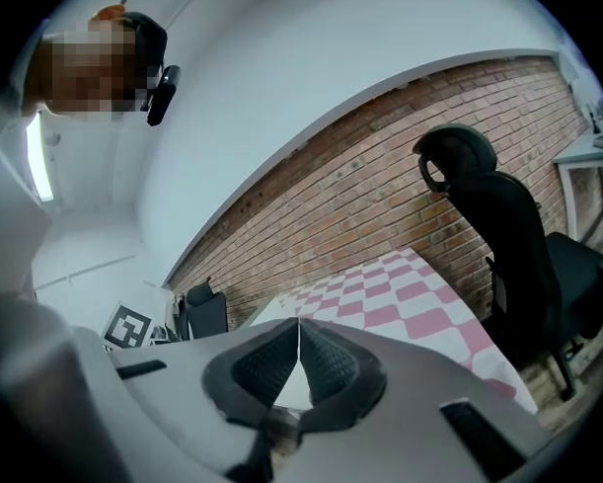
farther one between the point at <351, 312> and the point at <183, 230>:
The point at <183, 230>.
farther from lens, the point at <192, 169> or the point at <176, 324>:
The point at <176, 324>.
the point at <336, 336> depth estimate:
7.6 centimeters.
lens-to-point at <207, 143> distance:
79.9 centimeters.
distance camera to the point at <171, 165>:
103.0 centimeters.
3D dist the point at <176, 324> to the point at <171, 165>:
158.9 centimeters.
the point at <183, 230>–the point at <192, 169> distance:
54.6 centimeters.
